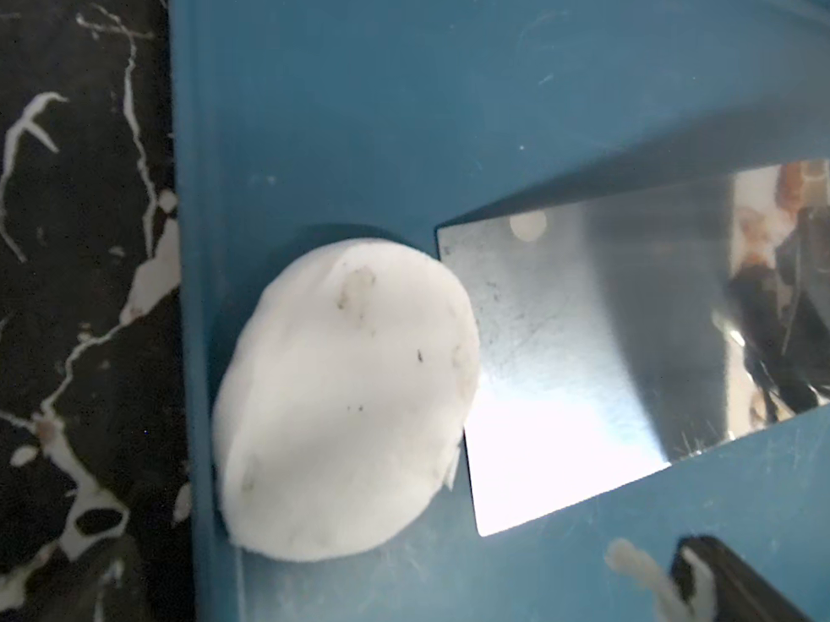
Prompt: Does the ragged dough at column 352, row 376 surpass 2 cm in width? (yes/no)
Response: Yes.

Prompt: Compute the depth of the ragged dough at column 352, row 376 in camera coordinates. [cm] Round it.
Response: 11 cm.

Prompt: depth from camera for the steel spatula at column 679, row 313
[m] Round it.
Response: 0.17 m.

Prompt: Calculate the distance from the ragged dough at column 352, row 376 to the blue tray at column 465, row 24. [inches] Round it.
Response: 3 in.

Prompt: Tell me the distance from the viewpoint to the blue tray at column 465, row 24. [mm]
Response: 142 mm.

